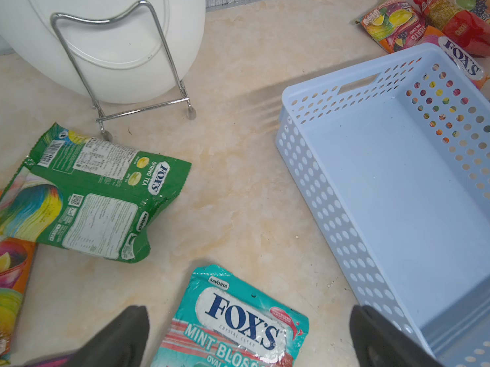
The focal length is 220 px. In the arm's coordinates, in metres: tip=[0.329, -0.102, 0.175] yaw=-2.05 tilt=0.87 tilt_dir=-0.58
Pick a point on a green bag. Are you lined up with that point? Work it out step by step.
Green bag: at (89, 190)
Where the gripper would land if lowered vertically: (227, 296)
Error right in the image ≈ -0.157 m
Error up in the image ≈ 0.103 m
Image right, in the arm's axes = (cos(yaw), sin(yaw)) = (cos(-2.05), sin(-2.05)) = (-0.461, -0.887)
Image up, in the arm's axes = (-sin(yaw), cos(yaw)) = (0.887, -0.461)
Move = error right × image right + error up × image up = -0.157 × (-0.461, -0.887) + 0.103 × (0.887, -0.461) = (0.164, 0.092) m
Target = tip + move = (0.329, -0.102) + (0.164, 0.092) = (0.493, -0.010) m
Length of the move = √(0.164² + 0.092²) = 0.188 m
Lined up (within 0.02 m)? 0.188 ≥ 0.02, so no
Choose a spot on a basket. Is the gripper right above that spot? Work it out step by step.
Basket: at (424, 186)
Where the gripper would land if lowered vertically: (227, 296)
Error right in the image ≈ 0.277 m
Error up in the image ≈ 0.130 m
Image right, in the arm's axes = (cos(yaw), sin(yaw)) = (cos(-2.05), sin(-2.05)) = (-0.461, -0.887)
Image up, in the arm's axes = (-sin(yaw), cos(yaw)) = (0.887, -0.461)
Move = error right × image right + error up × image up = 0.277 × (-0.461, -0.887) + 0.130 × (0.887, -0.461) = (-0.012, -0.306) m
Target = tip + move = (0.329, -0.102) + (-0.012, -0.306) = (0.317, -0.408) m
Length of the move = √((-0.012)² + (-0.306)²) = 0.306 m
Lined up (within 0.02 m)? 0.306 ≥ 0.02, so no
